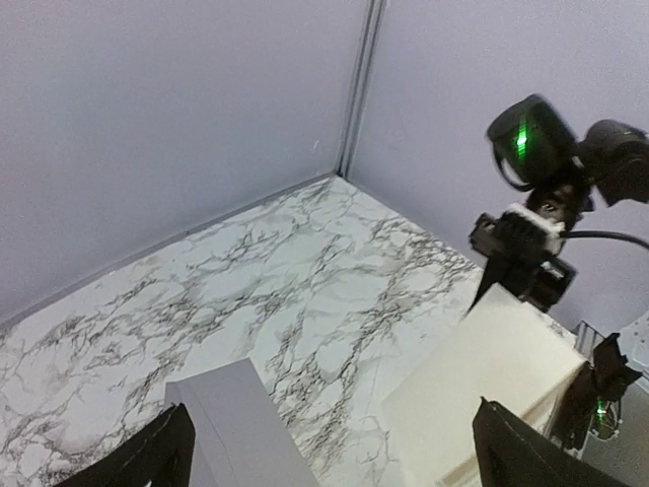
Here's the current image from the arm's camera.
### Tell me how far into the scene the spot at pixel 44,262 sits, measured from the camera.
about 17.3 inches

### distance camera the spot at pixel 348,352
about 19.6 inches

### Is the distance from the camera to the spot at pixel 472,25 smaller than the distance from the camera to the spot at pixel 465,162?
yes

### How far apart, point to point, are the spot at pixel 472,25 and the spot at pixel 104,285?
about 33.2 inches

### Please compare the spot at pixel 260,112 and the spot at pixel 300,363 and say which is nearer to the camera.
the spot at pixel 300,363

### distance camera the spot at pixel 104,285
about 19.9 inches

